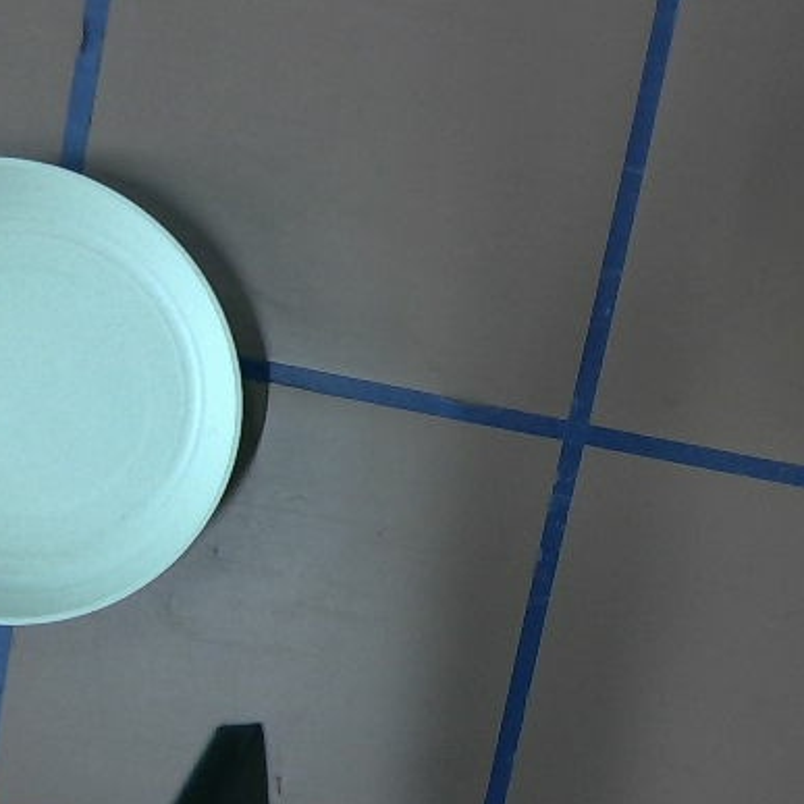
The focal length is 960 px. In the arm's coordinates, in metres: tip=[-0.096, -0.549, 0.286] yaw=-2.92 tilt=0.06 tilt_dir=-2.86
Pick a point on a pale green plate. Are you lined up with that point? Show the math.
Pale green plate: pixel (28, 393)
Where the gripper would land: (469, 458)
Gap right in the picture ≈ -0.199 m
Gap up in the picture ≈ 0.033 m
Picture right, in the arm's axes = (cos(yaw), sin(yaw)) = (cos(-2.92), sin(-2.92)) = (-0.976, -0.220)
Picture up, in the arm's axes = (-sin(yaw), cos(yaw)) = (0.220, -0.976)
Move = gap right × picture right + gap up × picture up = -0.199 × (-0.976, -0.220) + 0.033 × (0.220, -0.976) = (0.201, 0.012) m
New position = tip + move = (-0.096, -0.549) + (0.201, 0.012) = (0.105, -0.537) m
Distance to move = √(0.201² + 0.012²) = 0.201 m
Lined up (within 0.02 m)? 0.201 ≥ 0.02, so no
